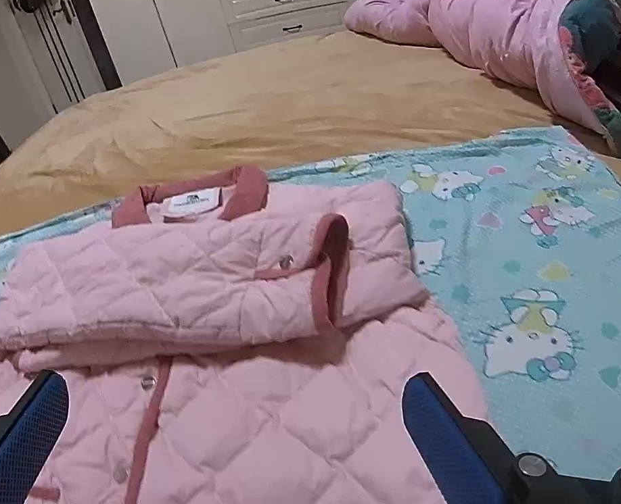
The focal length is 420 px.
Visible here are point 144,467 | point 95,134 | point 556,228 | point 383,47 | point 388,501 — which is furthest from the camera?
point 383,47

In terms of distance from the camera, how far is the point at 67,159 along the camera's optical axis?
38.21 inches

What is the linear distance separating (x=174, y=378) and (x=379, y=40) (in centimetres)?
144.4

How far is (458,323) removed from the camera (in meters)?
0.373

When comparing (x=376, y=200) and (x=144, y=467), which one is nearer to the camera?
(x=144, y=467)

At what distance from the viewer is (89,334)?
348mm

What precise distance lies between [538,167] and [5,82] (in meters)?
3.427

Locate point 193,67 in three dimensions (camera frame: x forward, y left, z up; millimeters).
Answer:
(1575, 467, 786)

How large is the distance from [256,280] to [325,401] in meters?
0.136

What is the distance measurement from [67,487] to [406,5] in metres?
1.511

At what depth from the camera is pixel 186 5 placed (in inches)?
85.93

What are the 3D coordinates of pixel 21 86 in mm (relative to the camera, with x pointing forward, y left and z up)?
(2596, 2292, 1412)

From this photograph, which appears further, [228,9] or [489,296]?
[228,9]

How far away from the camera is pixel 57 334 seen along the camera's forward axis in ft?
1.152

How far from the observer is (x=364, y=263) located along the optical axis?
0.397m

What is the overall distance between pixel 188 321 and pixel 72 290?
0.164 metres

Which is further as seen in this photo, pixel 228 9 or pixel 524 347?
pixel 228 9

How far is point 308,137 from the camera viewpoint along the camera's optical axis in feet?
2.456

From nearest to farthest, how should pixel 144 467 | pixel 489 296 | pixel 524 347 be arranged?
pixel 144 467
pixel 524 347
pixel 489 296

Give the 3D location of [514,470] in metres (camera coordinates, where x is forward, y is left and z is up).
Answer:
(0.068, -0.043, -0.043)

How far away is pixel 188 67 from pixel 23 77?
2.215 meters

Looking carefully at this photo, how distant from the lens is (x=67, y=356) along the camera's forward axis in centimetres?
36.0

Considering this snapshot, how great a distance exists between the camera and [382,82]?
97.8 cm
